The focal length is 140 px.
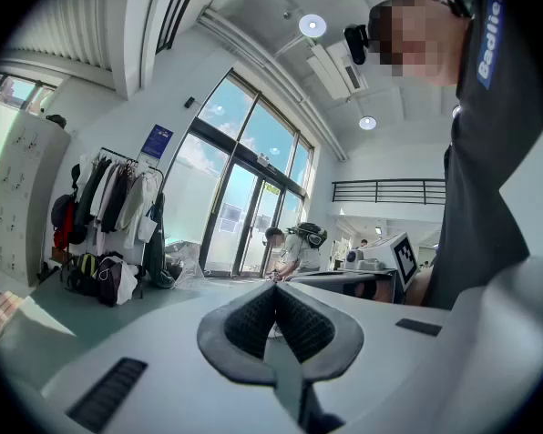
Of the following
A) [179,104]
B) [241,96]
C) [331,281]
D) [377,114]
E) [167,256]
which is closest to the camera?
[331,281]

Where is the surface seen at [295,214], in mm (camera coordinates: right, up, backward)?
(781, 89, -4397)

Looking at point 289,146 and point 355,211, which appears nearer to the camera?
point 289,146

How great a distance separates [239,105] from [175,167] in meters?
2.07

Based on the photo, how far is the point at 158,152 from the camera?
1539mm

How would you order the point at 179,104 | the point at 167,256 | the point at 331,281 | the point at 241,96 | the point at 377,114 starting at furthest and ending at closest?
the point at 377,114, the point at 241,96, the point at 167,256, the point at 179,104, the point at 331,281

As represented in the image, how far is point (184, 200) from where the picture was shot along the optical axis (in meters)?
2.22

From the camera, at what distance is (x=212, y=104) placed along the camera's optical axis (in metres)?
2.24

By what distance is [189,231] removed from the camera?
2318 mm

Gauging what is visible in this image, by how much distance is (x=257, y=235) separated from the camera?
3378mm

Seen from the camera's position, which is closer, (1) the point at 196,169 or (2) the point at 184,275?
(2) the point at 184,275

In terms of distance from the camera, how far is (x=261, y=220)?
11.304 ft

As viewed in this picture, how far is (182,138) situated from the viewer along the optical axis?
1.88m

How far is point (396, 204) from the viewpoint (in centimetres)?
376.8

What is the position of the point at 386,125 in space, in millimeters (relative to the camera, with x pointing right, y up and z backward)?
(4350, 3497, -3665)

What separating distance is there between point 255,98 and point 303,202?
3426 millimetres

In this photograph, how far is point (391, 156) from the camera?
391.3 cm

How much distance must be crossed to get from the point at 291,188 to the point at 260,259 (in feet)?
7.38

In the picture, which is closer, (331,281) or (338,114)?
(331,281)

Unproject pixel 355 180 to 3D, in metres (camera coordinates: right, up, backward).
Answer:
(3.329, 1.445, -4.828)

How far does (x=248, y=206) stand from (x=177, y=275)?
6.502ft

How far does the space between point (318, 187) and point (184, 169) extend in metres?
4.14

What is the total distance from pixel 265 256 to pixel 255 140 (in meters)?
2.98
